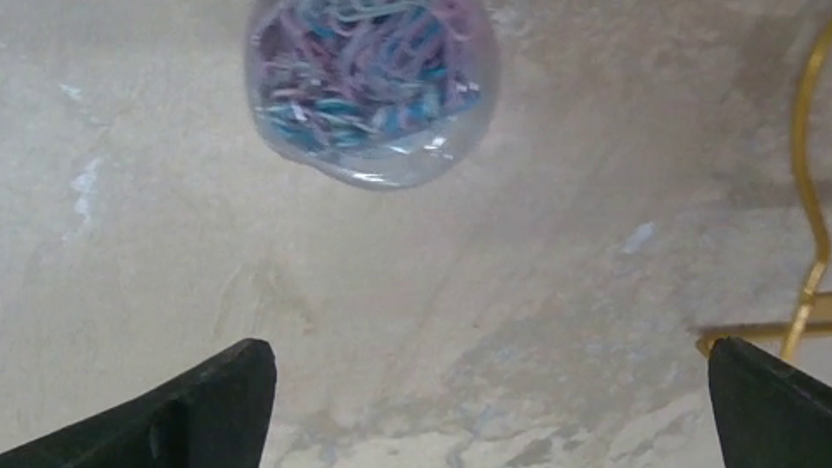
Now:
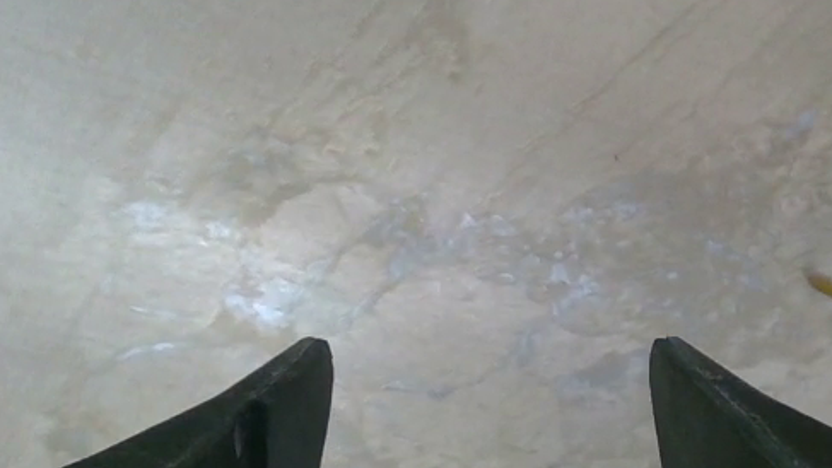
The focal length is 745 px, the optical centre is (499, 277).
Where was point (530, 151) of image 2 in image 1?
[398, 350]
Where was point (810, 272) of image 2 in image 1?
[696, 329]
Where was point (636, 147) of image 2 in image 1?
[490, 312]
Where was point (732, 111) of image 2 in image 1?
[569, 255]
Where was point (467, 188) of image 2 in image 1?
[357, 391]
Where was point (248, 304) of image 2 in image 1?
out of view
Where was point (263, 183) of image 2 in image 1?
hidden
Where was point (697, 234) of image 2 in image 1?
[574, 345]
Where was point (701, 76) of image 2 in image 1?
[527, 243]
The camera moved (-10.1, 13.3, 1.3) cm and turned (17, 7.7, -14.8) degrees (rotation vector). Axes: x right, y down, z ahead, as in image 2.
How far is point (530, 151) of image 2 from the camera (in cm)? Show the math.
Match in image 1: (398, 350)
Lens distortion: small
With the camera's turn undone = (398, 350) rotated by (-17, -7.7, 14.8) degrees = (235, 544)
Disparity in y = 544 - 151 = 393 px
Pixels from centre = 544 - 277 = 267 px
Depth = (focal length · move down - pixels from centre · move ahead) / disparity = (745 · 13.3 - 267 · 1.3) / 393 = (9908.5 - 347.1) / 393 = 9561.4 / 393 = 24.3 cm
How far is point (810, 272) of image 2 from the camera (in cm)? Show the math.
Match in image 1: (696, 329)
Lens distortion: small
With the camera's turn undone = (696, 329) rotated by (-17, -7.7, 14.8) degrees = (553, 596)
Disparity in y = 596 - 272 = 324 px
Pixels from centre = 596 - 277 = 319 px
Depth = (focal length · move down - pixels from centre · move ahead) / disparity = (745 · 13.3 - 319 · 1.3) / 324 = (9908.5 - 414.7) / 324 = 9493.8 / 324 = 29.3 cm
